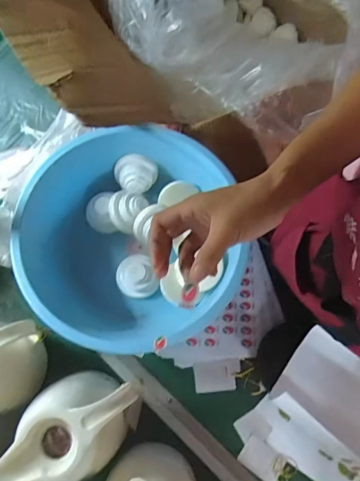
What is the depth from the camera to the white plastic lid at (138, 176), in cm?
71.4
